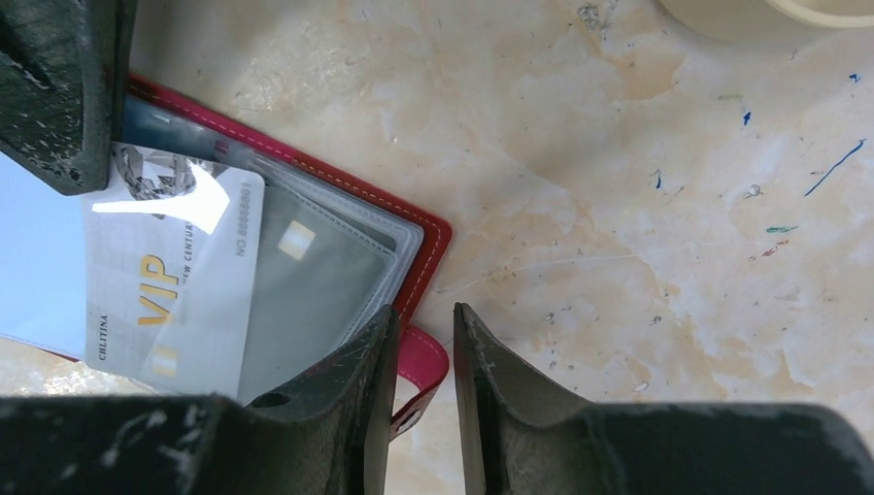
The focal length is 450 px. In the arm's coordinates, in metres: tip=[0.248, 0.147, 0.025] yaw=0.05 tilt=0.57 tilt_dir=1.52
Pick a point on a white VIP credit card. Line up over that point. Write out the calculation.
White VIP credit card: at (174, 216)
Spot straight below the gripper: (423, 297)
Error right in the image: about -0.076 m
Error up in the image: about 0.033 m
Image right, in the arm's axes = (cos(yaw), sin(yaw)) = (cos(0.05), sin(0.05)) = (0.999, 0.050)
Image up, in the arm's axes = (-sin(yaw), cos(yaw)) = (-0.050, 0.999)
Move = error right * image right + error up * image up = -0.076 * (0.999, 0.050) + 0.033 * (-0.050, 0.999) = (-0.078, 0.029) m
New position = tip + move = (0.248, 0.147) + (-0.078, 0.029) = (0.170, 0.176) m
Length of the move = sqrt((-0.078)^2 + 0.029^2) = 0.083 m
Lined up to begin with (within 0.02 m)? 0.083 >= 0.02, so no
